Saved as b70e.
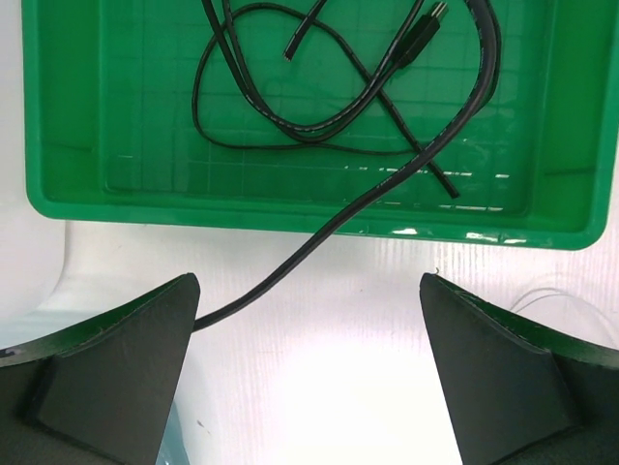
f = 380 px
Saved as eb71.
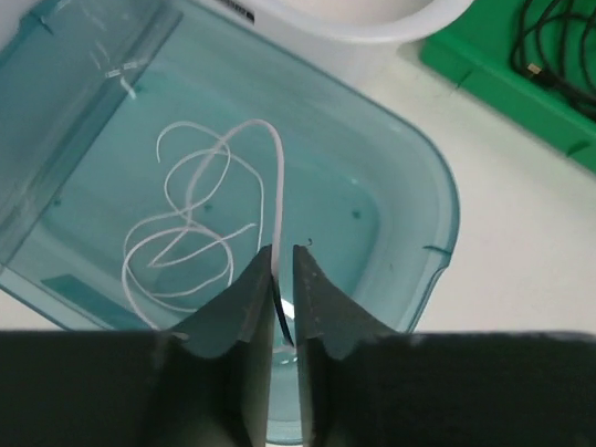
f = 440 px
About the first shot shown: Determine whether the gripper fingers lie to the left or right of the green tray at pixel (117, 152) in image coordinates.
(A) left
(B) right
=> (B)
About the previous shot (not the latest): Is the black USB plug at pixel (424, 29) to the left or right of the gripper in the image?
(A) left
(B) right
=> (B)
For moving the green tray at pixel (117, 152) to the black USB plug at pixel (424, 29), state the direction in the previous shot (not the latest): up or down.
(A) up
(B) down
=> (A)
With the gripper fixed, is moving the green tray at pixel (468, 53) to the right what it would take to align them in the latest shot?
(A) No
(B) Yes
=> (A)
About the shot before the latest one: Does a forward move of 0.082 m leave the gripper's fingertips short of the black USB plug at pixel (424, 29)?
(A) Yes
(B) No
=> (A)
